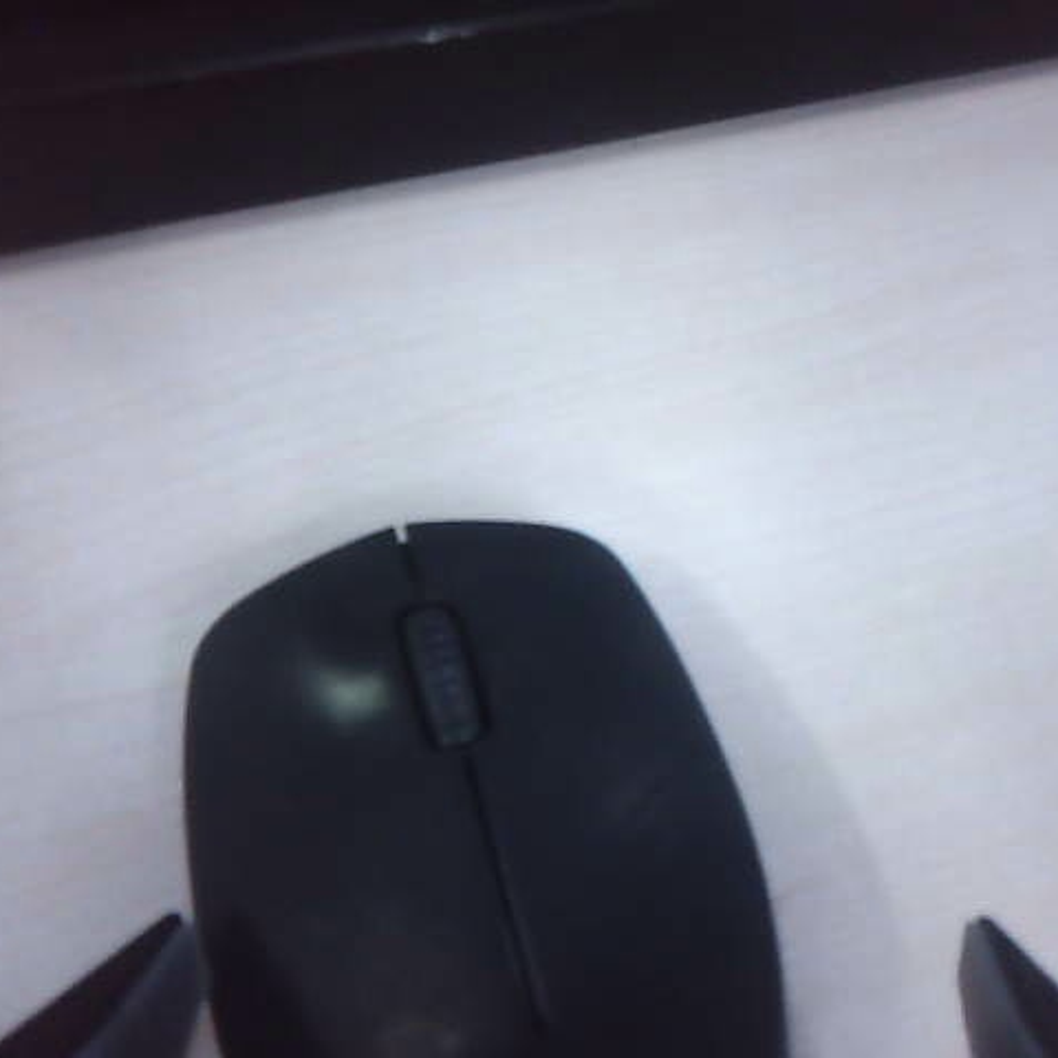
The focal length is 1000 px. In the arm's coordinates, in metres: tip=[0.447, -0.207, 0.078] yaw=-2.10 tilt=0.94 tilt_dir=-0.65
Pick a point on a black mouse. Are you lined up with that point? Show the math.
Black mouse: at (481, 805)
Where the gripper would land if it went straight down: (566, 937)
Offset right in the image ≈ -0.010 m
Offset up in the image ≈ 0.013 m
Image right, in the arm's axes = (cos(yaw), sin(yaw)) = (cos(-2.10), sin(-2.10)) = (-0.505, -0.863)
Image up, in the arm's axes = (-sin(yaw), cos(yaw)) = (0.863, -0.505)
Move = offset right · image right + offset up · image up = -0.010 · (-0.505, -0.863) + 0.013 · (0.863, -0.505) = (0.016, 0.002) m
Goal = tip + move = (0.447, -0.207) + (0.016, 0.002) = (0.463, -0.205) m
Distance to move = √(0.016² + 0.002²) = 0.016 m
Lined up (within 0.02 m)? 0.016 < 0.02, so yes
